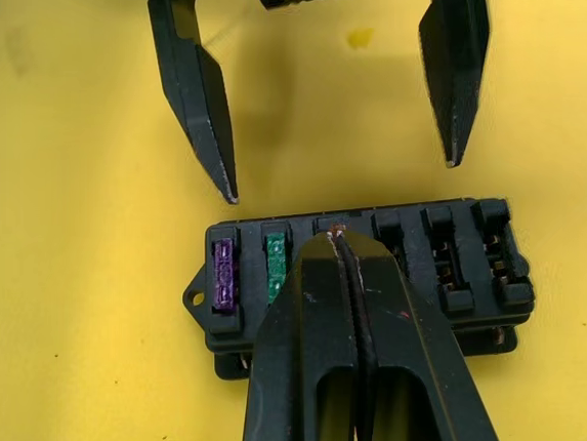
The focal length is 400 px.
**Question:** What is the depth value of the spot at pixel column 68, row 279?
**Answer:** ~0.142 m

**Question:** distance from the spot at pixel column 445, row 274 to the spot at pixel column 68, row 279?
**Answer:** ~0.126 m

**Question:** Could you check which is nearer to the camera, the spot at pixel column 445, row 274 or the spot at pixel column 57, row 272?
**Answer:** the spot at pixel column 445, row 274

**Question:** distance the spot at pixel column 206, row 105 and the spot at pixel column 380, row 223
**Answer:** ~0.066 m

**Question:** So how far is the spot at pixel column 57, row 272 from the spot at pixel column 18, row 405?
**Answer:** ~0.043 m

